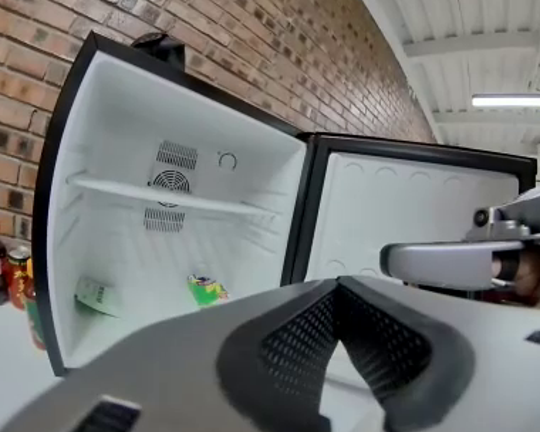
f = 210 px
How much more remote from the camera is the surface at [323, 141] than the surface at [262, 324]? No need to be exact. 0.30 meters
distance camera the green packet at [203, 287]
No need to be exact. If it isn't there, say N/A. 0.52 meters
